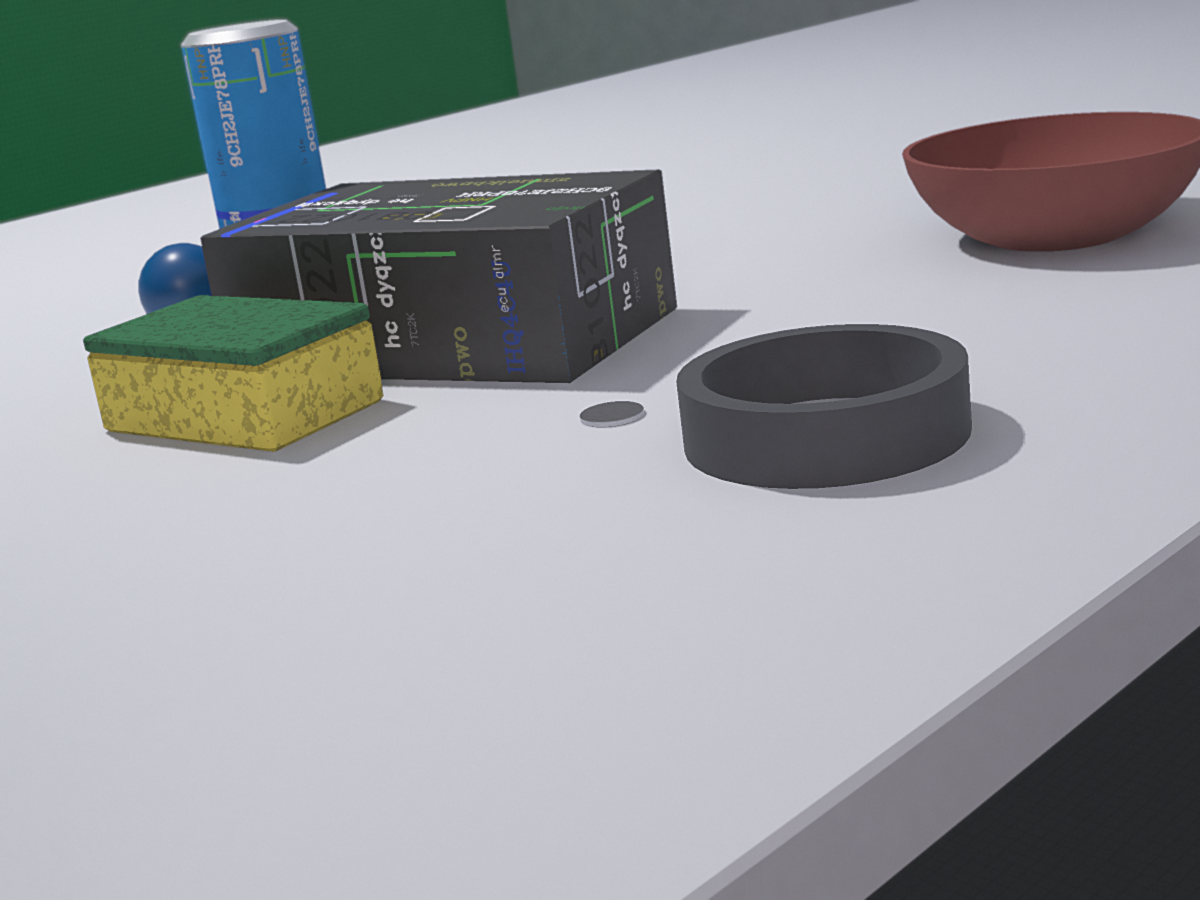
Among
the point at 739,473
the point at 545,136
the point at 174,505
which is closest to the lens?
the point at 739,473

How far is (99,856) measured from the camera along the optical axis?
0.340m

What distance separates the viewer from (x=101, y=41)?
3.517 meters

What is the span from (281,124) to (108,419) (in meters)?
0.184

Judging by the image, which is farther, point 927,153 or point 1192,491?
point 927,153

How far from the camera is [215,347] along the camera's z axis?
58.1 centimetres

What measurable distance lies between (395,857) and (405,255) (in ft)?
1.127

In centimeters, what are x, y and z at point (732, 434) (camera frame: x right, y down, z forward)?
(4.0, -0.5, 49.1)

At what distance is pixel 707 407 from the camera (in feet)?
1.628

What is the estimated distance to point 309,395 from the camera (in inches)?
23.34

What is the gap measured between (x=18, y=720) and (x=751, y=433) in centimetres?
21.8

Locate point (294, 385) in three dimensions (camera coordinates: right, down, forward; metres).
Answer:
(-0.109, -0.023, 0.586)

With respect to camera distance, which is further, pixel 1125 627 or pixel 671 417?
pixel 671 417

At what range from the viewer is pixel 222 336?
594 mm

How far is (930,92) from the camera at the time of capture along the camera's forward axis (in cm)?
120.0

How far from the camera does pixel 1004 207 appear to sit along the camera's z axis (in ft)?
2.249

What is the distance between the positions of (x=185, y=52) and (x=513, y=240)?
0.230m
